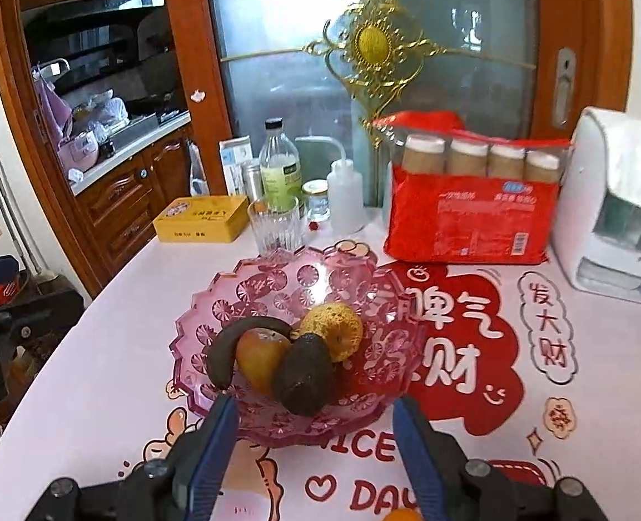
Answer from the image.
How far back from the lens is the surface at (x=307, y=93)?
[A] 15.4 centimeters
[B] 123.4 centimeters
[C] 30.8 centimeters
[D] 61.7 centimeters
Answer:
D
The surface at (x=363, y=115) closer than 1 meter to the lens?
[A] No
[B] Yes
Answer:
B
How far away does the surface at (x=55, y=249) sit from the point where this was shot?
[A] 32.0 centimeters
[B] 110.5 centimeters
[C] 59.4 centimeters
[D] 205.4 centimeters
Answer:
B
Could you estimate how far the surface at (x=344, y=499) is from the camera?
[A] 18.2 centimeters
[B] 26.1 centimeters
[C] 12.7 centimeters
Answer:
B
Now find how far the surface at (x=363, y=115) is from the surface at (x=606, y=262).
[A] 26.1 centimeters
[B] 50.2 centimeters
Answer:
B
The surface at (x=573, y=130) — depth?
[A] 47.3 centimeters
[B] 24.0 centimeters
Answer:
A
